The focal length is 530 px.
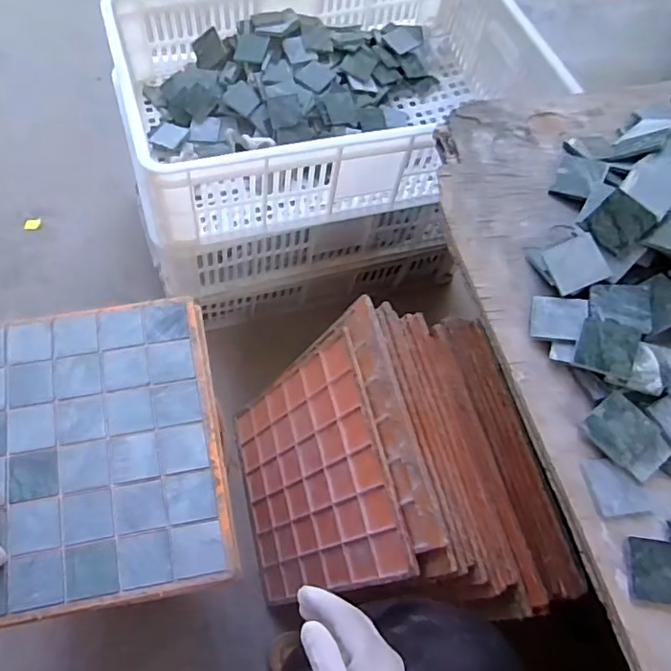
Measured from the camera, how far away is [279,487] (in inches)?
31.67

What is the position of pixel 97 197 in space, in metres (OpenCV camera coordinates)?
(-0.524, -0.299, 1.134)

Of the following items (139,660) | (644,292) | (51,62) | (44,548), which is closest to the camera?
(44,548)

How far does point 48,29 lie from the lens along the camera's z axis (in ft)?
4.300

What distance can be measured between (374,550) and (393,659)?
10.67 inches

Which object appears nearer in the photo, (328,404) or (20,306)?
(328,404)

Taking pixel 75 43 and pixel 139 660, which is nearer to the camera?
pixel 139 660

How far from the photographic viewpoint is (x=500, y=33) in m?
0.872

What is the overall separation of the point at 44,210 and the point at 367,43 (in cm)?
72.4

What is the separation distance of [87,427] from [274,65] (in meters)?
0.654

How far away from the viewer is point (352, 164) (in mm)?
727

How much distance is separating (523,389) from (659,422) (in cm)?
11.0

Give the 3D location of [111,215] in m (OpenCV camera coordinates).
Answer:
(-0.487, -0.256, 1.123)

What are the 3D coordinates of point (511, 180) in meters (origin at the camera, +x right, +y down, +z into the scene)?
(0.187, -0.166, 0.629)

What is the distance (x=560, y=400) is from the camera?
51.3 centimetres

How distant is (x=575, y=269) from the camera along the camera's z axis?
1.775 ft

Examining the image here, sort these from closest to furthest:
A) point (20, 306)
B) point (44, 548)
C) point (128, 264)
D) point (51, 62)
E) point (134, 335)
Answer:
point (44, 548) < point (134, 335) < point (20, 306) < point (128, 264) < point (51, 62)

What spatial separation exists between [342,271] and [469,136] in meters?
0.384

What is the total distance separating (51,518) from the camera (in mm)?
495

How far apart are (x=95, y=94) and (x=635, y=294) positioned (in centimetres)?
122.5

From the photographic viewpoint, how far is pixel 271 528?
2.653ft

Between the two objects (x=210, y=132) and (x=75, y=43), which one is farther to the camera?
(x=75, y=43)

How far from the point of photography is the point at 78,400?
555 millimetres
